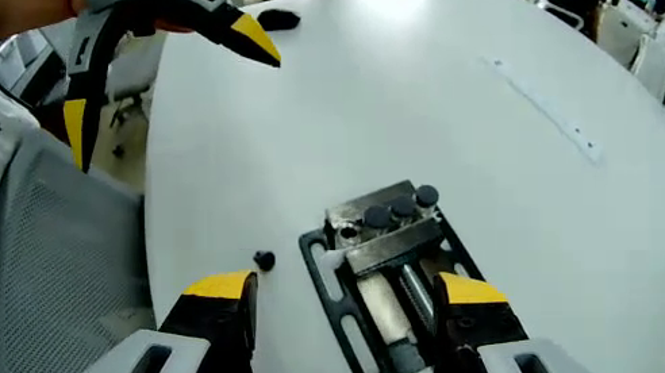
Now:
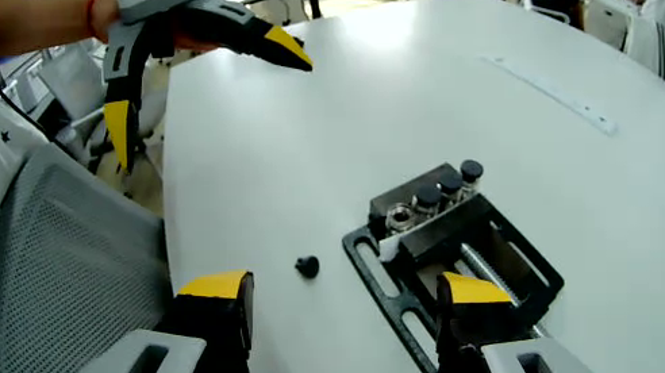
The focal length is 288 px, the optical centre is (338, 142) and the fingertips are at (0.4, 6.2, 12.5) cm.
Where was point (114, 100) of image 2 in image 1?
[72, 98]
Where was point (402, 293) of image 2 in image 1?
[345, 298]
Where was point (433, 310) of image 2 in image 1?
[369, 318]
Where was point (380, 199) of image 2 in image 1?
[334, 209]
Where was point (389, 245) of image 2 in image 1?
[334, 257]
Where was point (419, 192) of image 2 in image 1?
[368, 213]
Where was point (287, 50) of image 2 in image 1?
[254, 44]
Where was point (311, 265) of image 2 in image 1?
[267, 260]
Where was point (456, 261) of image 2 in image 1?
[398, 278]
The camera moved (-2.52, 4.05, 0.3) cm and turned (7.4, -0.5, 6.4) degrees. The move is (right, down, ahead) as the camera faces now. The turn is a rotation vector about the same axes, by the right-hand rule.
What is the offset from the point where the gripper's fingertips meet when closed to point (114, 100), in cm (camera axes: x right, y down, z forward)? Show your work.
Same point in image 1: (72, 98)
Lens distortion: too large to triangulate
Estimated depth ≈ 15.1 cm
Right of the camera ≈ -15.3 cm
Down from the camera ≈ -2.9 cm
From the fingertips = (right, down, depth) − fingertips = (-15.3, -2.9, 15.1) − (0.4, 6.2, 12.5) = (-15.7, -9.1, 2.6) cm
If I closed now, would that point be between the fingertips? no
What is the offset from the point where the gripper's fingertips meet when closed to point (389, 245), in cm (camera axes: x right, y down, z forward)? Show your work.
Same point in image 1: (334, 257)
Lens distortion: small
Corrected for the turn = (334, 257) rotated by (-7.4, 0.5, -6.4) degrees = (352, 302)
Shift in y = 302 − 245 = 57 px
Pixels from centre = 302 − 142 = 160 px
Depth = (focal length × move down − pixels from centre × move ahead) ÷ shift = (288 × 4.05 − 160 × 0.3) ÷ 57 = (1166.4 − 48) ÷ 57 = 1118.4 ÷ 57 = 19.6 cm
Right of the camera ≈ 3.7 cm
Down from the camera ≈ 7.4 cm
From the fingertips = (right, down, depth) − fingertips = (3.7, 7.4, 19.6) − (0.4, 6.2, 12.5) = (3.3, 1.2, 7.1) cm
If I closed now, would that point be between the fingertips? no
